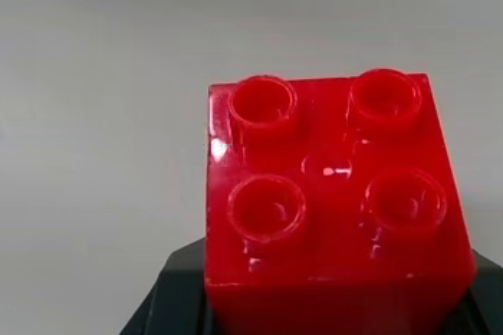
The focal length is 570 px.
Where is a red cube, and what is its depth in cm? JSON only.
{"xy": [339, 262], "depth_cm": 6.8}
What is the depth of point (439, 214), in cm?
6.6
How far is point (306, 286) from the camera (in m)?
0.067
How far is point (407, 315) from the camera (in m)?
0.074
